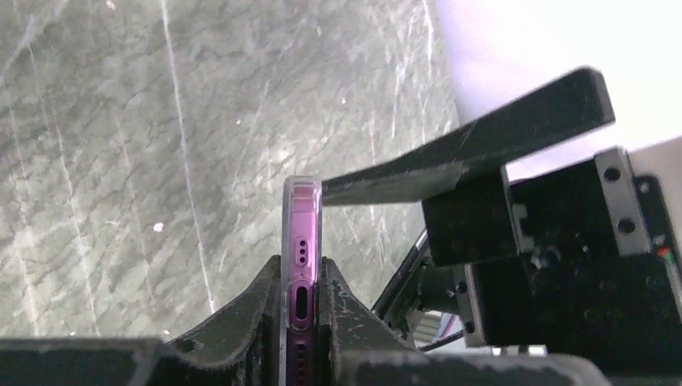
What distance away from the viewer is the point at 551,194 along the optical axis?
0.188 metres

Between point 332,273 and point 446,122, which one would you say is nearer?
point 332,273

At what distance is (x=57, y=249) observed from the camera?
220mm

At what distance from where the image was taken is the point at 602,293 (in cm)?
16.2

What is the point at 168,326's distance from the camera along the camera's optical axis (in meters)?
0.274

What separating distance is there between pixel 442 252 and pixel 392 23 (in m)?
0.358

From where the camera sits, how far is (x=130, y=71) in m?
0.252

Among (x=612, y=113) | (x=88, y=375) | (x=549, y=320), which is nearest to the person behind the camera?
(x=88, y=375)

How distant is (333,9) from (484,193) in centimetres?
28.3

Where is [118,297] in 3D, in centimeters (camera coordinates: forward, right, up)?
(24.7, -13.1, -6.2)

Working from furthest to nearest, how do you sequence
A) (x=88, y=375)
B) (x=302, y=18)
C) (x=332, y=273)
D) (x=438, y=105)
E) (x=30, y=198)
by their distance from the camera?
(x=438, y=105) → (x=302, y=18) → (x=30, y=198) → (x=332, y=273) → (x=88, y=375)

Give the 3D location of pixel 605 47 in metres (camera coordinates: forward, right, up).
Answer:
(0.566, 0.334, 0.183)

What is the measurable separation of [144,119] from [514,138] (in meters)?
0.208

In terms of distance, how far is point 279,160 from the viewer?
1.162ft

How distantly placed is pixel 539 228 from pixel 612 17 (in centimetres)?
48.8

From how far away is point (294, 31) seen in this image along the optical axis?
366mm

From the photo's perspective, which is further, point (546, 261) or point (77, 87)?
point (77, 87)

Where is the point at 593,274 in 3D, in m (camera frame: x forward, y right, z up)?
(0.164, 0.095, -0.031)

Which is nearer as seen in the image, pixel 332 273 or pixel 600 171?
pixel 332 273

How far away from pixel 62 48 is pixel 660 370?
0.298 metres

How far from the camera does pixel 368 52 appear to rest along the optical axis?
45.8cm

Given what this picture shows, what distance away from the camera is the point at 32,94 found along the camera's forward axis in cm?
21.1

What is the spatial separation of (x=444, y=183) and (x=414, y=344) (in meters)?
0.400
